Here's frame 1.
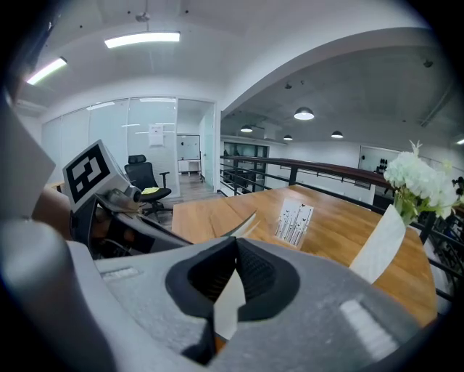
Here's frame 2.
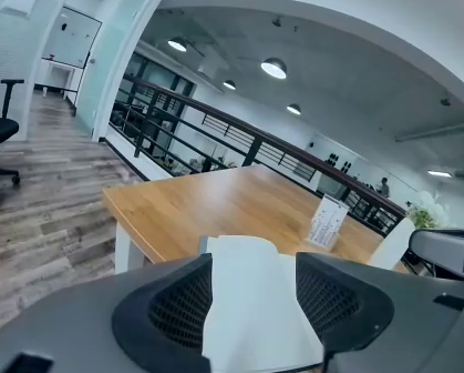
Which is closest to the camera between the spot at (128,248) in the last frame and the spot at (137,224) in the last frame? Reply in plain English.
The spot at (137,224) in the last frame is in front.
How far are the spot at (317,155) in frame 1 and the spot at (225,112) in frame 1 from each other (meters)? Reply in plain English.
Best guess: 5.02 m.
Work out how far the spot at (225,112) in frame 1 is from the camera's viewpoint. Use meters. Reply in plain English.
That's 2.58 m.
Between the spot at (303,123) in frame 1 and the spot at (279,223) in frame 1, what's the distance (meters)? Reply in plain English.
About 5.96 m.
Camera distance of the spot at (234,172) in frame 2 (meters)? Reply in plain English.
Somewhere near 0.72 m.
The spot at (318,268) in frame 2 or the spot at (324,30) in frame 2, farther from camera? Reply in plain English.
I think the spot at (324,30) in frame 2.
